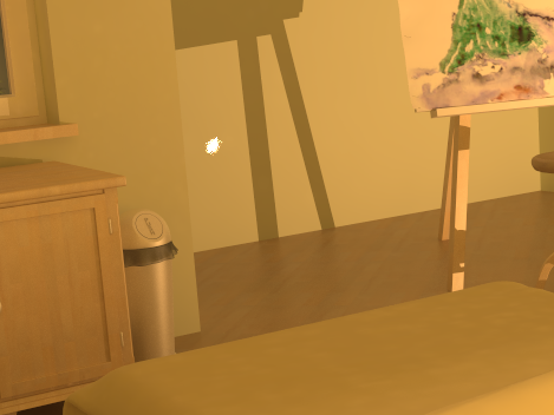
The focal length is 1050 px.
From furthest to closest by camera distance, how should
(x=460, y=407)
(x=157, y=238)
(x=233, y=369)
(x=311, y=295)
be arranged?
(x=311, y=295) → (x=157, y=238) → (x=233, y=369) → (x=460, y=407)

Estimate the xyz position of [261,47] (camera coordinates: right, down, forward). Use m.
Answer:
(-0.08, -0.84, 5.54)

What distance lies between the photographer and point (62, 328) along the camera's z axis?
298 cm

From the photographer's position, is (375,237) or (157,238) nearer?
(157,238)

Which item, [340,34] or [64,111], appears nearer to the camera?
[64,111]

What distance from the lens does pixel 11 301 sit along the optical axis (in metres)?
2.89

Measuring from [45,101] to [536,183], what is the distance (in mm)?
3756

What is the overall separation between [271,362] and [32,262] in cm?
104

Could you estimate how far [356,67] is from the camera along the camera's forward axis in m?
5.83

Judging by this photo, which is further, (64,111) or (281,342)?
(64,111)

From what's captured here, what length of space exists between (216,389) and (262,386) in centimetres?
9

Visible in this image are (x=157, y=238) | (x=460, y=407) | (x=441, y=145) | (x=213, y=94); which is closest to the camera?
(x=460, y=407)

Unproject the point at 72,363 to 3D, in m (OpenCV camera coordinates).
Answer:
(-0.59, 0.45, 3.00)

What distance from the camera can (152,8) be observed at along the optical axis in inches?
147

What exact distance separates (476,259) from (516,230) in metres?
0.68

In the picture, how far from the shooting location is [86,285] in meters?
3.00

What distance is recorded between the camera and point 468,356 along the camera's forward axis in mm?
2087

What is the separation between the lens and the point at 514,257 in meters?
4.81

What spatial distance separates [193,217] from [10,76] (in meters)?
1.93

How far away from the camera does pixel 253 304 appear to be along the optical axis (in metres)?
4.30

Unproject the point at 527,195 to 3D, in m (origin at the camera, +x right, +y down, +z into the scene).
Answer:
(1.52, -0.07, 6.46)

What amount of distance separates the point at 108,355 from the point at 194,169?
2.45 metres

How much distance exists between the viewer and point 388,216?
6.05 m
